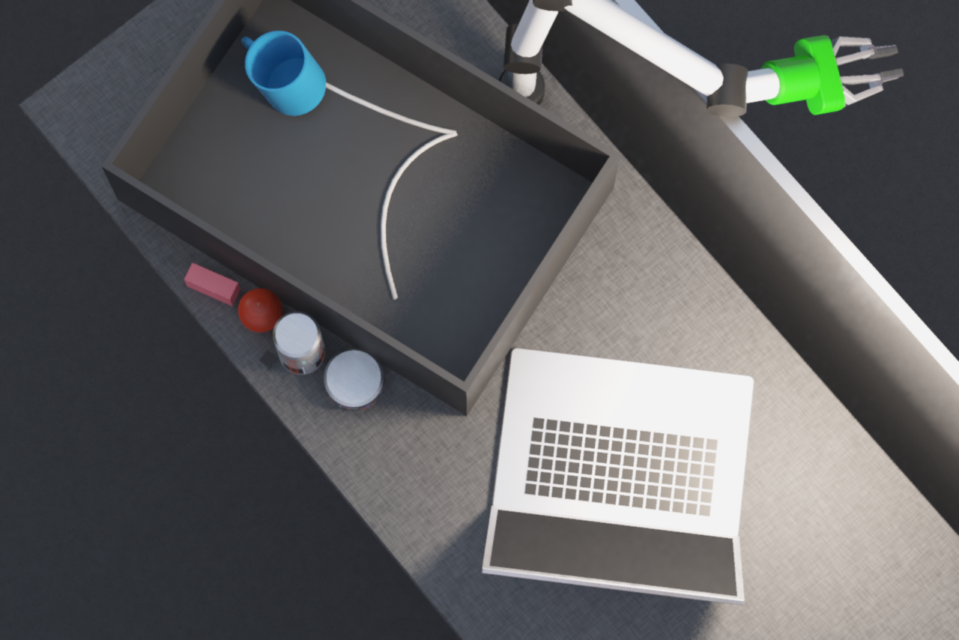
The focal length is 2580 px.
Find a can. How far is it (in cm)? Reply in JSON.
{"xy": [354, 379], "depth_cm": 364.6}
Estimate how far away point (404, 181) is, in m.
3.747
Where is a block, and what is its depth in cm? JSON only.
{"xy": [212, 284], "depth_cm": 367.2}
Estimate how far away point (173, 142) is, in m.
3.760
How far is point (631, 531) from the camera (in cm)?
359.4
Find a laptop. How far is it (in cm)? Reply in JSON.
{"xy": [621, 476], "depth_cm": 363.8}
